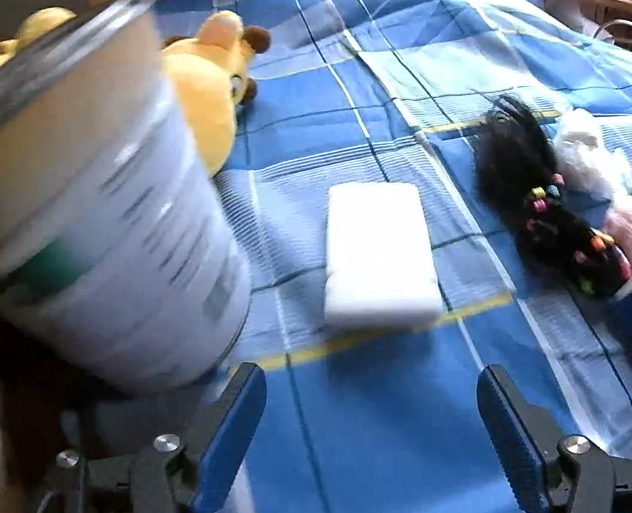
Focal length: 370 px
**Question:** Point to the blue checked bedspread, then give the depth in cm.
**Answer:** 374,481, 14.5 centimetres

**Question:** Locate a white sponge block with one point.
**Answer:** 380,252

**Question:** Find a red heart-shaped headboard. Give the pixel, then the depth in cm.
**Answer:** no red heart-shaped headboard visible

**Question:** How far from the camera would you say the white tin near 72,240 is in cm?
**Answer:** 9.6

